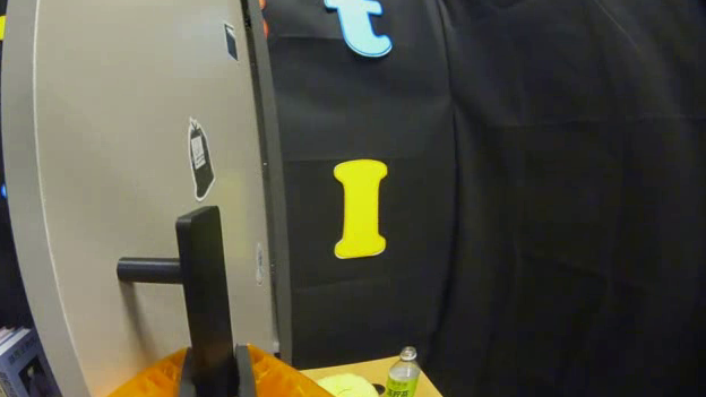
i need the depth for the spot at pixel column 433, row 14 Answer: about 98.8 cm
i need the depth for the spot at pixel column 321, row 309 Answer: about 99.1 cm
i need the depth for the spot at pixel column 465, row 210 Answer: about 104.8 cm
i need the depth for the spot at pixel column 323, row 191 Answer: about 94.1 cm
i need the depth for the spot at pixel column 482, row 100 Answer: about 94.9 cm
i need the depth for the spot at pixel column 465, row 353 Answer: about 105.8 cm
How far apart, point to point, are the spot at pixel column 69, row 341 and the spot at pixel column 433, row 14? Answer: about 118.9 cm
